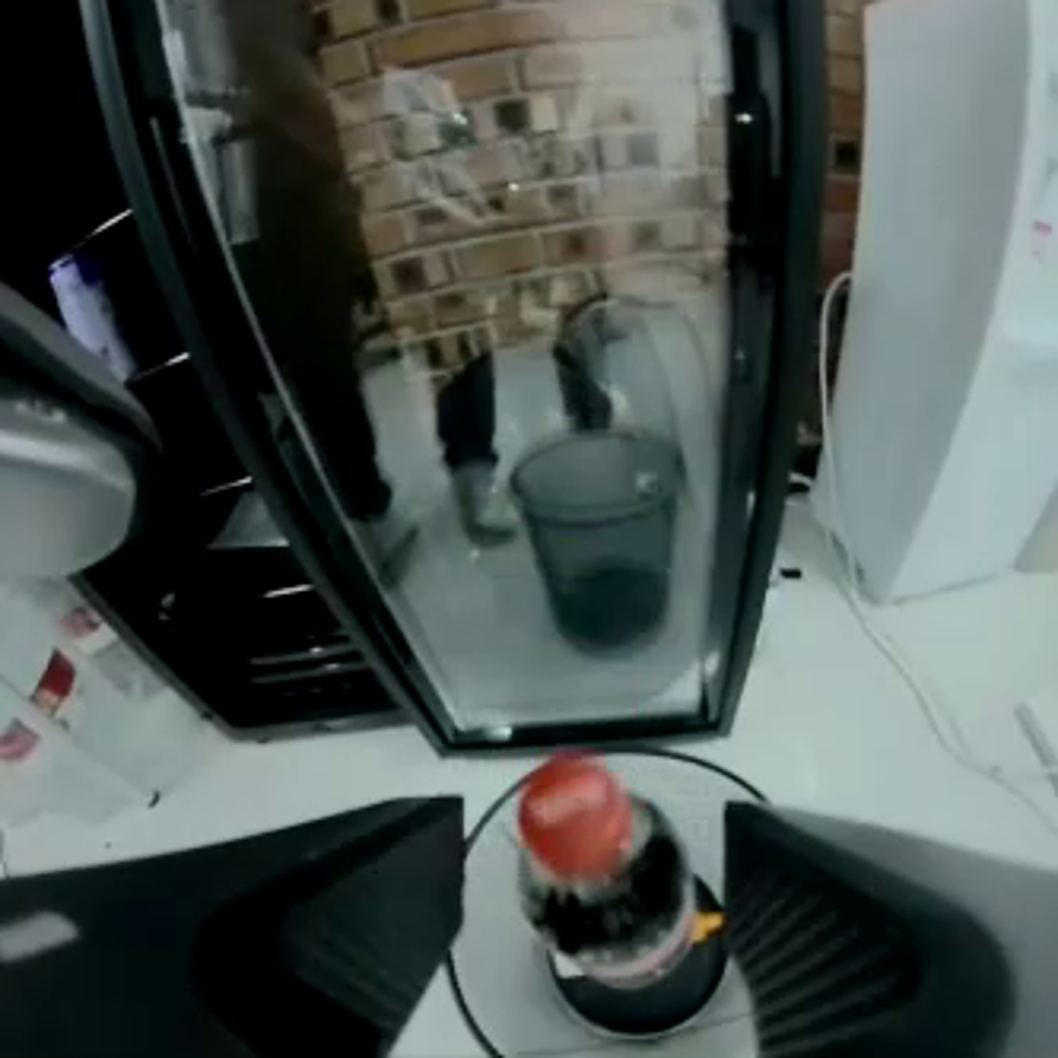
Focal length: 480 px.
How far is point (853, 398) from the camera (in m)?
0.675
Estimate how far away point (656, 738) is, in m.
0.574
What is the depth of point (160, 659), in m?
0.492
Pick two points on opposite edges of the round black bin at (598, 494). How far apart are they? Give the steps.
Actual span ≈ 11.6 cm
Edges: (532, 541), (671, 541)
Apparent span = 671 - 532 = 139 px
